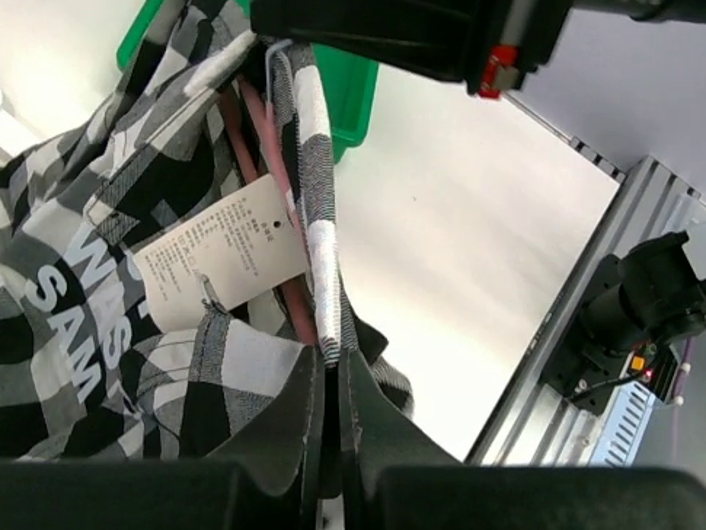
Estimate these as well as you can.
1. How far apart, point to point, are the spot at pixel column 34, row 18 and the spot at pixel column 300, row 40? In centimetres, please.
That's roughly 53.1 cm.
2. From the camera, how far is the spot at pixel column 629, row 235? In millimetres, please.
Somewhere near 700 mm.
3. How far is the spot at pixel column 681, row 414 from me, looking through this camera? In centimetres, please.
That's 59.7 cm.
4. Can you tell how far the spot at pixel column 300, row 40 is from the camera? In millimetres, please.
Depth: 210 mm.
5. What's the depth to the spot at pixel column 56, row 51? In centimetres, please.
Roughly 58.4 cm.
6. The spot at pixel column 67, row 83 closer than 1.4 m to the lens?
Yes.
